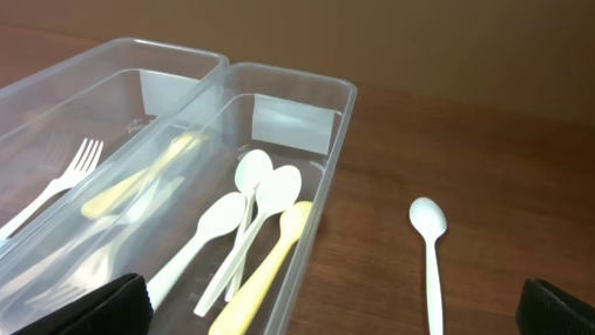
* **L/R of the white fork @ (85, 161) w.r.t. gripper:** Left
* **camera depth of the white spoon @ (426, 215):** 37.9 cm
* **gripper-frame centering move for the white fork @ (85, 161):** Left: 25.3 cm, then down: 9.4 cm
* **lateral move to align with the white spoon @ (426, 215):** Right: 9.1 cm
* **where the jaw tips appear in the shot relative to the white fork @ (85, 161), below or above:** Below
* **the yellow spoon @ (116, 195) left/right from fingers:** Left: 18.5 cm
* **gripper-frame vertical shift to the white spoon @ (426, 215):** Down: 14.1 cm
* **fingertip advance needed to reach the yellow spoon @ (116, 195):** 20.4 cm
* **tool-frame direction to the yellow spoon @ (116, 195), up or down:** Down
